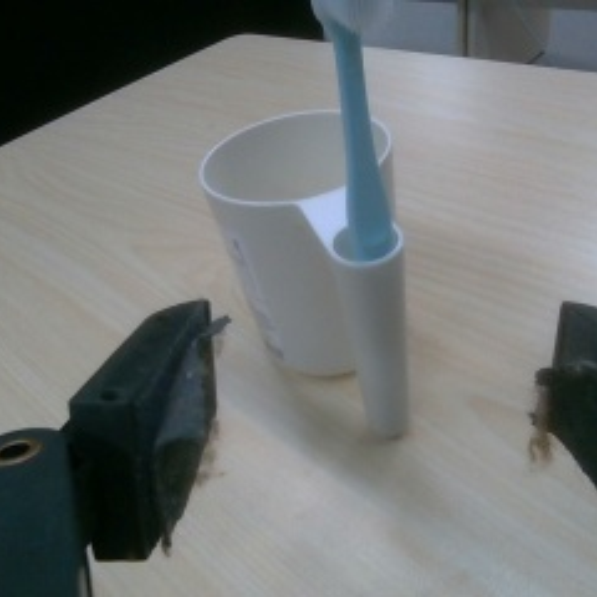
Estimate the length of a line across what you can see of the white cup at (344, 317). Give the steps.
Physical size ≈ 14.4 cm
Opposite edges: (266, 119), (391, 437)
Size in pixels = √((391 - 266)² + (437 - 119)²) = 342 px
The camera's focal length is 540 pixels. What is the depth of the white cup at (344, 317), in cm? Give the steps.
Depth = focal length × physical size / size in pixels = 540 × 14.4 / 342 = 22.7 cm
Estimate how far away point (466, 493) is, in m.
0.20
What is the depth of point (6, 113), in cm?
55.2
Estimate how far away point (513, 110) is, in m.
0.41
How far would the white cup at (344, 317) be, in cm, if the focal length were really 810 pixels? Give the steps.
Depth = focal length × physical size / size in pixels = 810 × 14.4 / 342 = 34.1 cm
